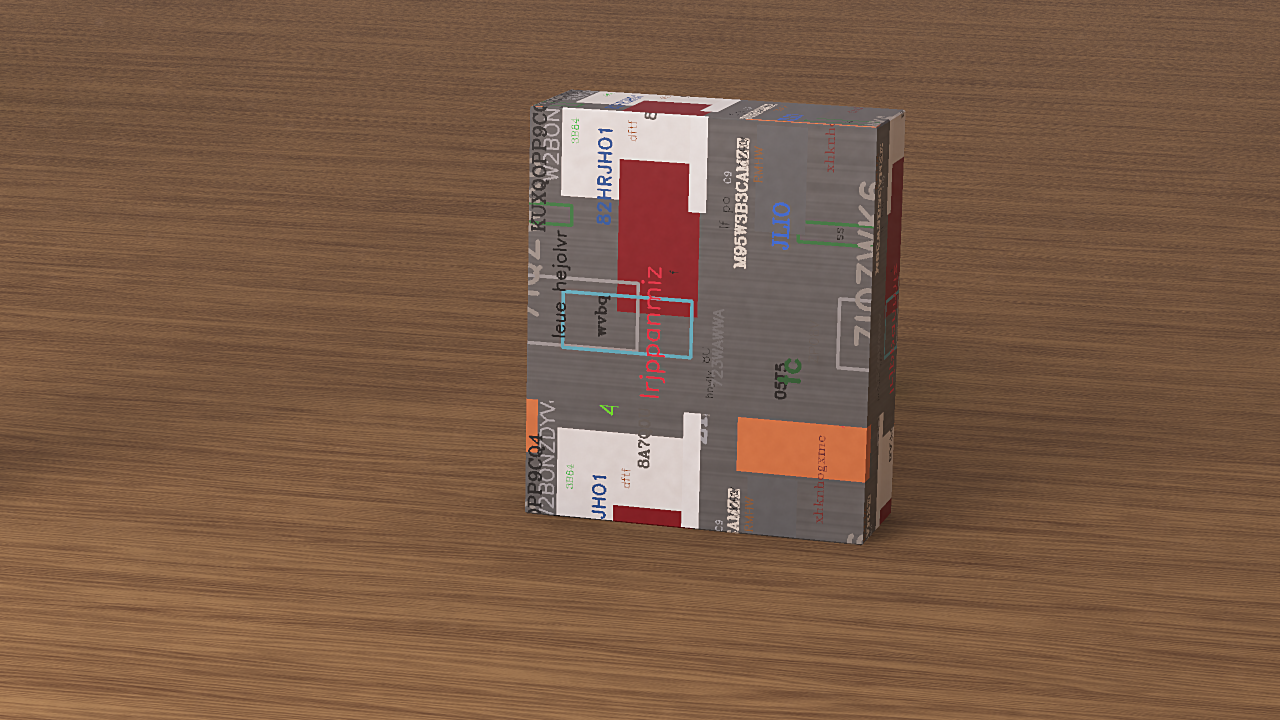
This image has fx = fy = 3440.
Of the point at (634, 177) and the point at (593, 56), the camera is closer to the point at (634, 177).
Looking at the point at (280, 306) and the box at (713, 313), the one further back is the point at (280, 306).
The distance between the lens and the point at (674, 378) is 1.6 m.
